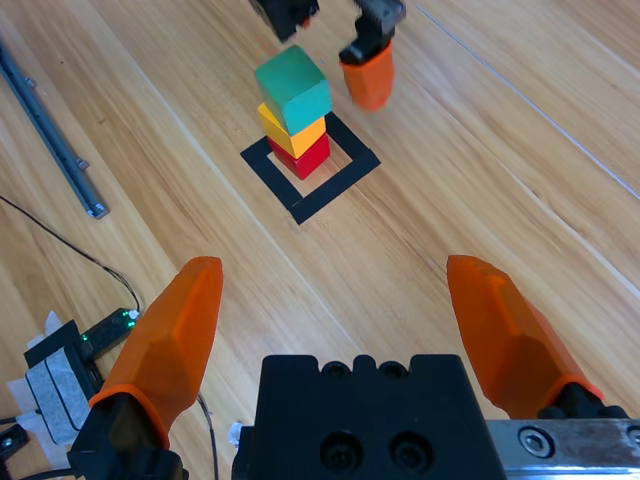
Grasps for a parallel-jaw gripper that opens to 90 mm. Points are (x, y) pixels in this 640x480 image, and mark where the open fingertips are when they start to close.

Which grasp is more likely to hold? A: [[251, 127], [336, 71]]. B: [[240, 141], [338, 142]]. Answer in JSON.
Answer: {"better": "A", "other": "slips"}

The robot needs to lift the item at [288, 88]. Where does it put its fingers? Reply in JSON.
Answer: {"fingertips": [[251, 98], [345, 108]]}

